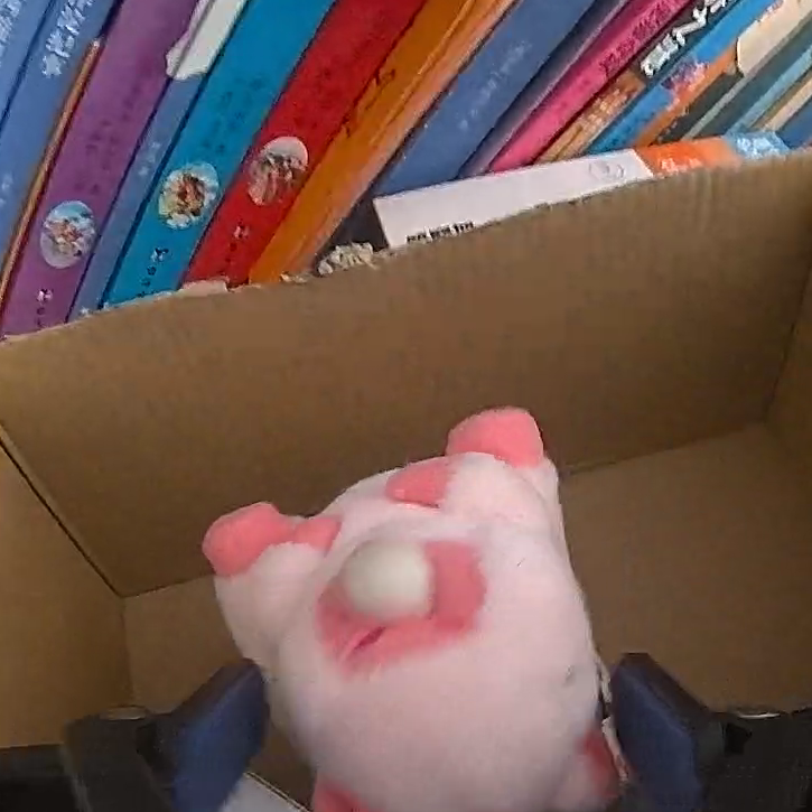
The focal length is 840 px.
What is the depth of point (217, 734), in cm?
10.8
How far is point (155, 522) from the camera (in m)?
0.234
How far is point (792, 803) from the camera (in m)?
0.075
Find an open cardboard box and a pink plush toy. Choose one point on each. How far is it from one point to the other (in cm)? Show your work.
Open cardboard box: pixel (665, 326), depth ≈ 22.6 cm
Pink plush toy: pixel (441, 628), depth ≈ 11.8 cm
Gap across the image ≈ 8.9 cm
Depth gap = 22.6 − 11.8 = 10.8 cm
Straight-line distance = √(gap across the image² + depth gap²) = √(8.9² + 10.8²) = 14.0 cm
